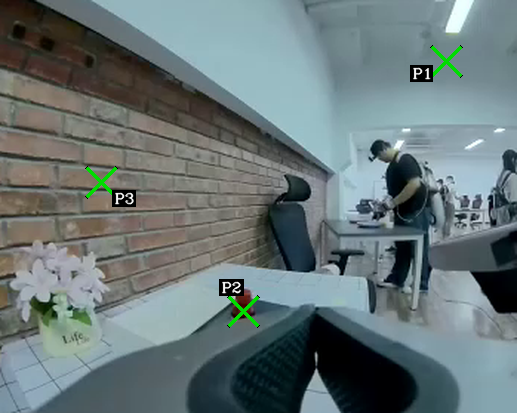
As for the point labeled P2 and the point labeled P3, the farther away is the point labeled P3.
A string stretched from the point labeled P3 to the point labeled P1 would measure 406.9 centimeters.
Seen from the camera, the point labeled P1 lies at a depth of 217.7 centimeters.
